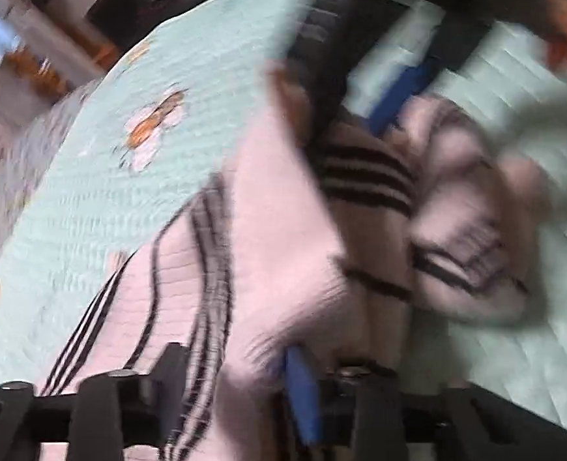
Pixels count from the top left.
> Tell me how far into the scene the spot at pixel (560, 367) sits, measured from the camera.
16.6 cm
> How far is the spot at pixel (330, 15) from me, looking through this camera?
15.4 cm
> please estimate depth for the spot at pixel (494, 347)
19.0 cm
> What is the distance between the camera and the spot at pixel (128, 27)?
166.2 cm
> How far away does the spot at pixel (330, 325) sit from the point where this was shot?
14.8 cm
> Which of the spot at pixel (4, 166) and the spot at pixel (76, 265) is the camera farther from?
The spot at pixel (4, 166)
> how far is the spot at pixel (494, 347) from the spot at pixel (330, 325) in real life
9.0 cm
